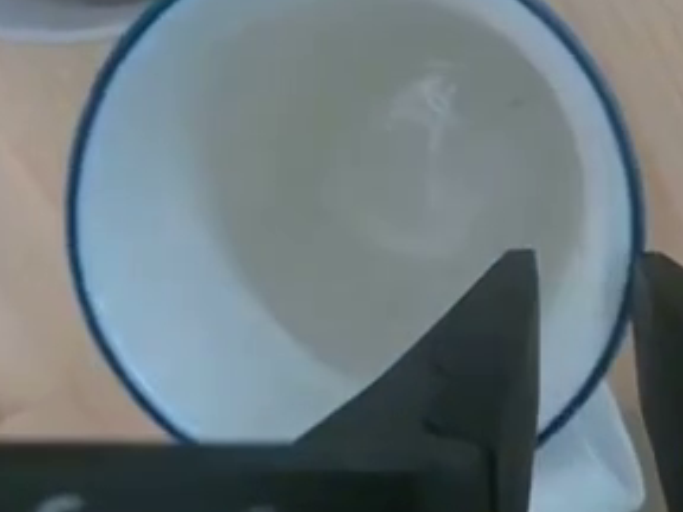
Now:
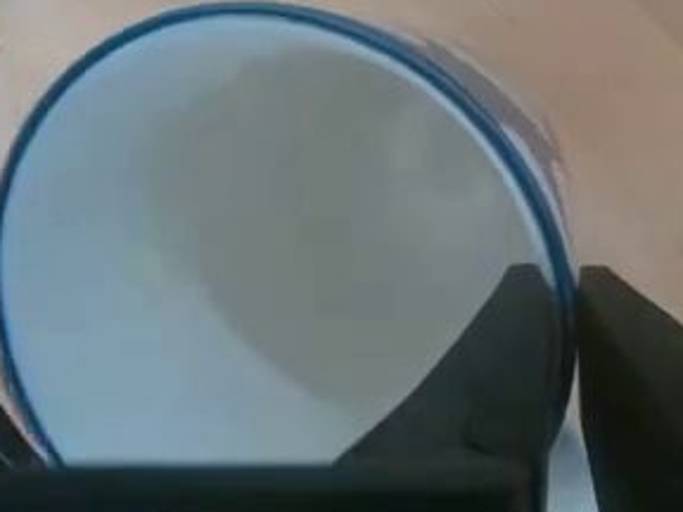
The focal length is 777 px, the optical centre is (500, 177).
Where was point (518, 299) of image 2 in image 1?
on the gripper
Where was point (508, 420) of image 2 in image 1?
on the gripper
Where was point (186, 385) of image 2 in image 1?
out of view
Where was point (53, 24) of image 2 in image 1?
out of view
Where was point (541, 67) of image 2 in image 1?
out of view
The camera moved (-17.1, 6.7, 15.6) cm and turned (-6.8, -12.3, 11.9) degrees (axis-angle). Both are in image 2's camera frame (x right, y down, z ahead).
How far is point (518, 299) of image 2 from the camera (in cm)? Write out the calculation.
In image 1: it moves with the camera, so can't triangulate
Depth by eye ≈ 8.8 cm
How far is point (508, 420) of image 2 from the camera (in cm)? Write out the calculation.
In image 1: it moves with the camera, so can't triangulate
Depth by eye ≈ 6.3 cm
